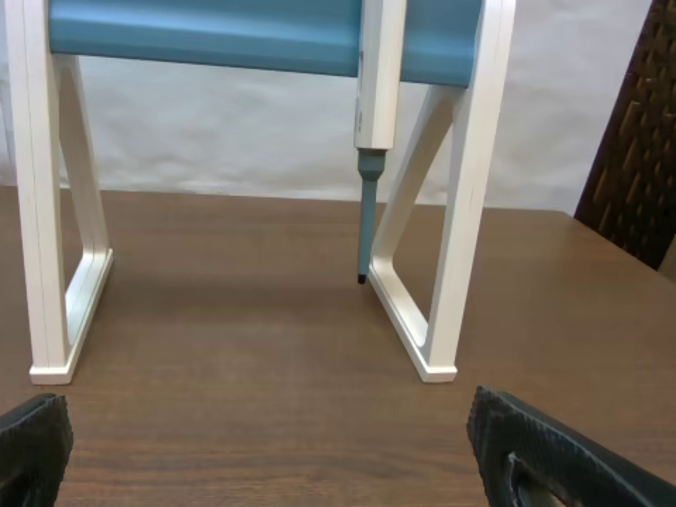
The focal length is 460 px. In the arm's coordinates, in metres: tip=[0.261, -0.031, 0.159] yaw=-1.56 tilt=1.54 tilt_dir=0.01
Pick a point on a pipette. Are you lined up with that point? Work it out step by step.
Pipette: pixel (378, 85)
Spot straight below the gripper: below the picture
Offset right in the picture ~ 0.052 m
Offset up in the picture ~ 0.207 m
Picture right, in the arm's axes = (cos(yaw), sin(yaw)) = (cos(-1.56), sin(-1.56)) = (0.011, -1.000)
Picture up, in the arm's axes = (-sin(yaw), cos(yaw)) = (1.000, 0.011)
Move = offset right * picture right + offset up * picture up = 0.052 * (0.011, -1.000) + 0.207 * (1.000, 0.011) = (0.208, -0.050) m
Goal = tip + move = (0.261, -0.031) + (0.208, -0.050) = (0.469, -0.081) m
Distance to move = sqrt(0.208**2 + (-0.050)**2) = 0.214 m
Lined up (within 0.02 m)? 0.214 >= 0.02, so no
